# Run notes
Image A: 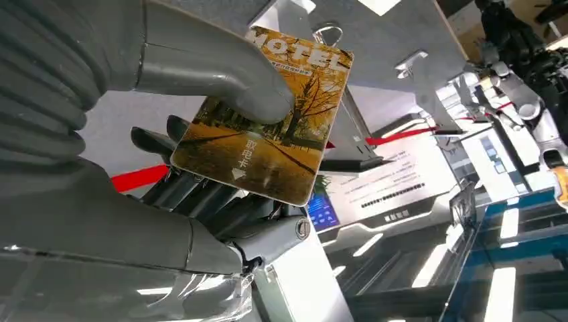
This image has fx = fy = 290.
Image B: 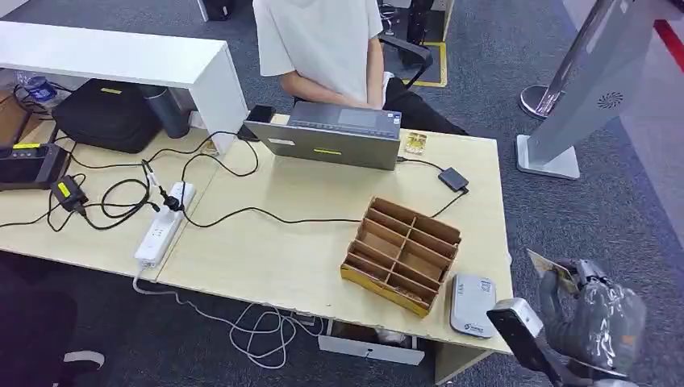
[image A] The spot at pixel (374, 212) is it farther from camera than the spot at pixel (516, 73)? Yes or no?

yes

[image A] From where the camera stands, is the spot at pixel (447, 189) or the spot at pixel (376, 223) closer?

the spot at pixel (447, 189)

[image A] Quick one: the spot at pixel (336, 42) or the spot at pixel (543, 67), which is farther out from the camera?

the spot at pixel (336, 42)

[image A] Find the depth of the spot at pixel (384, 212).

7.9 m

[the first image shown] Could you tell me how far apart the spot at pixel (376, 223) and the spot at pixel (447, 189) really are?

2.1 m

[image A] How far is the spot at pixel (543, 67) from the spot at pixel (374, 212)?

6.8 m

